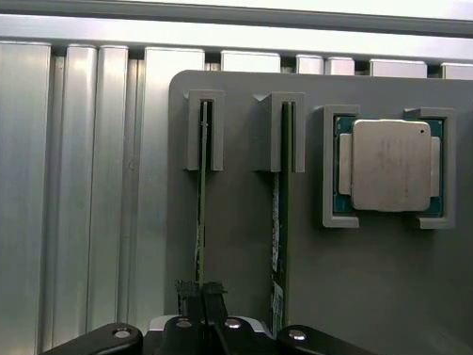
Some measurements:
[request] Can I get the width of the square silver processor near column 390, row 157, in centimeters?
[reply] 3.9 centimeters
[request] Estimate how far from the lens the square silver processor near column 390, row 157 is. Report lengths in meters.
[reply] 0.173 meters, roughly.
